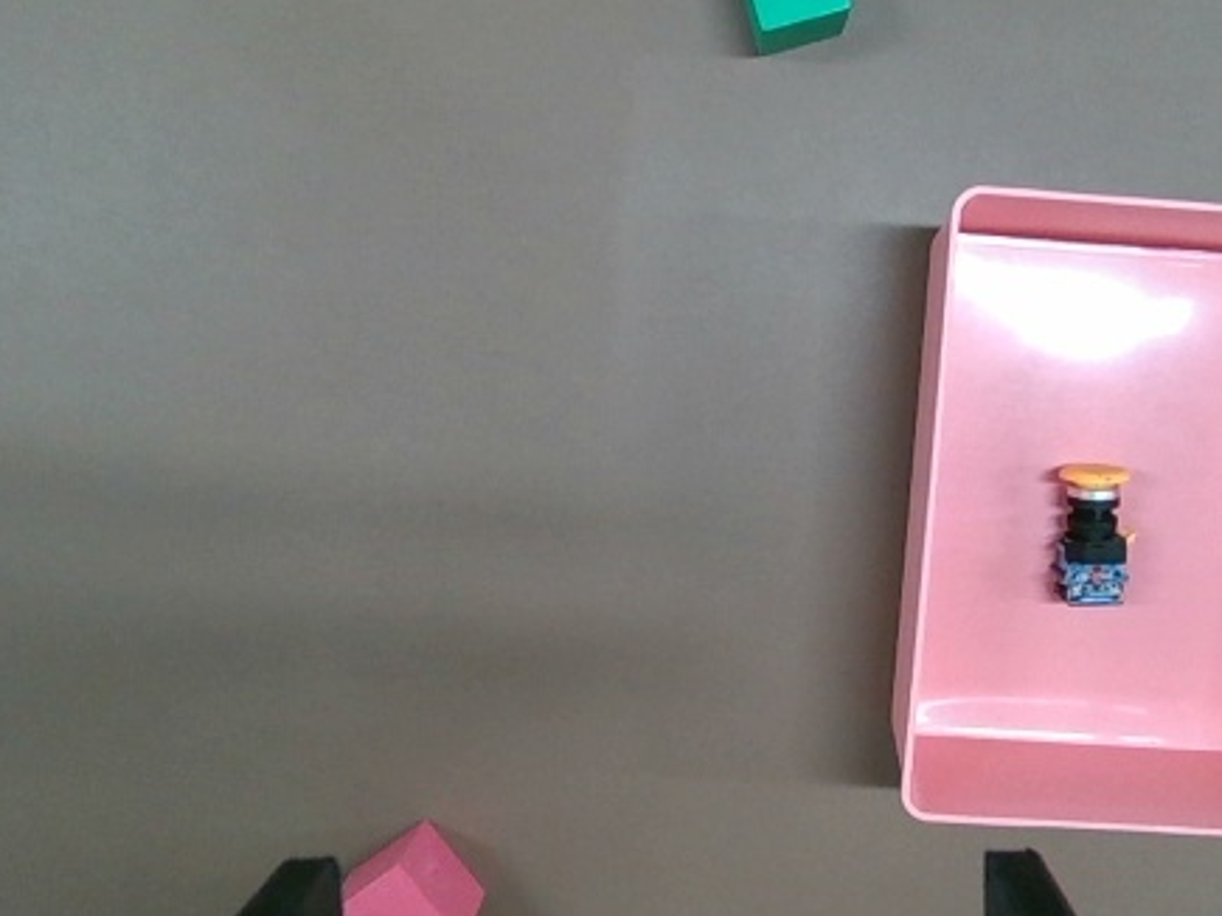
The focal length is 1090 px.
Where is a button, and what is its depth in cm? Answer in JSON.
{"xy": [1094, 535], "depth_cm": 61.9}
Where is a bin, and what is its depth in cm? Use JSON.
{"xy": [1181, 793], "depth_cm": 60.4}
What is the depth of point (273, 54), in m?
0.613
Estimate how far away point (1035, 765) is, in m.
0.628
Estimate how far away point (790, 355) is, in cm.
63.5
